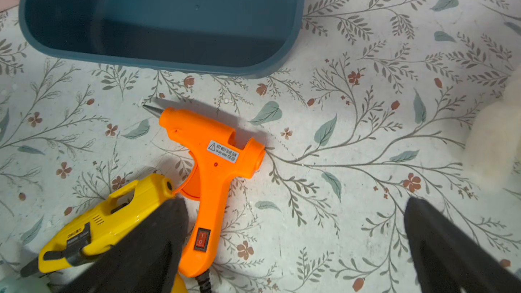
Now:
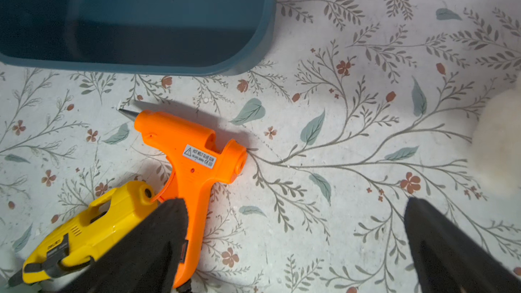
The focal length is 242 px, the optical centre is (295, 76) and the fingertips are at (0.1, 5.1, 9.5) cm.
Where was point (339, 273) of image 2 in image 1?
[347, 265]
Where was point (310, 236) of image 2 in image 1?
[321, 230]
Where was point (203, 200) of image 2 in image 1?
[223, 193]
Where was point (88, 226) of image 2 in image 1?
[110, 215]
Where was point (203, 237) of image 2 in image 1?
[220, 230]
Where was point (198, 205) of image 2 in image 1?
[220, 198]
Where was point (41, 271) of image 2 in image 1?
[61, 259]
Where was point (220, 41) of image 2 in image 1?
[245, 47]
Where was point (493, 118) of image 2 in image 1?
[485, 124]
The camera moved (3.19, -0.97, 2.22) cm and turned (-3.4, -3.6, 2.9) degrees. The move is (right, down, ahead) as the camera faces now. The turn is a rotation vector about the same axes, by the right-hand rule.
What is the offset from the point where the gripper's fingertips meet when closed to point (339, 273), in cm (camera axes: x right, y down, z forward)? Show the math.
In image 1: (347, 265)
Lens distortion: small
With the camera's turn undone = (347, 265) rotated by (3.4, 3.6, -2.9) degrees = (370, 243)
Parallax in x = 370 - 339 = 31 px
Pixels from centre = 370 - 295 = 75 px
Depth = (focal length * move right - pixels from centre * move ahead) / parallax = (242 * 3.19 - 75 * 2.22) / 31 = (771.98 - 166.5) / 31 = 605.48 / 31 = 19.5 cm
Right of the camera ~ 3.5 cm
Down from the camera ~ 14.8 cm
From the fingertips = (right, down, depth) - fingertips = (3.5, 14.8, 19.5) - (0.1, 5.1, 9.5) = (3.4, 9.7, 10.0) cm
Between the fingers? no
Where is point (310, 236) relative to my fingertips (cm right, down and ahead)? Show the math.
In image 1: (321, 230)
Lens distortion: small
With the camera's turn undone = (321, 230) rotated by (3.4, 3.6, -2.9) degrees = (343, 210)
Parallax in x = 343 - 310 = 33 px
Pixels from centre = 343 - 295 = 48 px
Depth = (focal length * move right - pixels from centre * move ahead) / parallax = (242 * 3.19 - 48 * 2.22) / 33 = (771.98 - 106.56) / 33 = 665.42 / 33 = 20.2 cm
Right of the camera ~ 1.3 cm
Down from the camera ~ 12.5 cm
From the fingertips = (right, down, depth) - fingertips = (1.3, 12.5, 20.2) - (0.1, 5.1, 9.5) = (1.2, 7.4, 10.7) cm
Between the fingers? no
